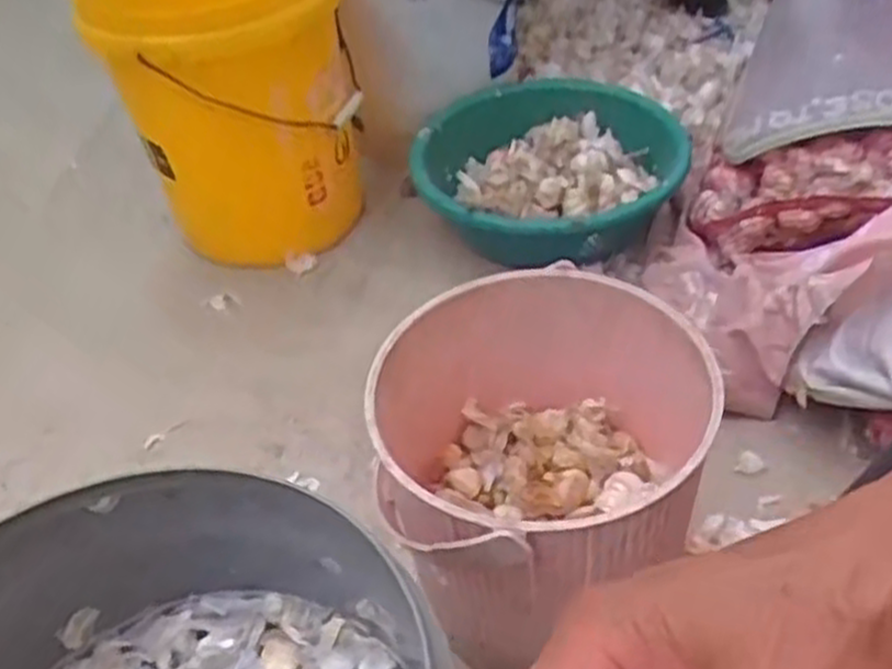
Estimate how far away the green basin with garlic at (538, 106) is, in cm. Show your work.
Opposite edges: (411, 182), (691, 153)
Real span ~ 38.1 cm
Apparent span = sqrt((691 - 411)**2 + (182 - 153)**2) = 281 px
Focal length ~ 880 px
Depth = focal length * real span / apparent span = 880 * 38.1 / 281 = 119.3 cm
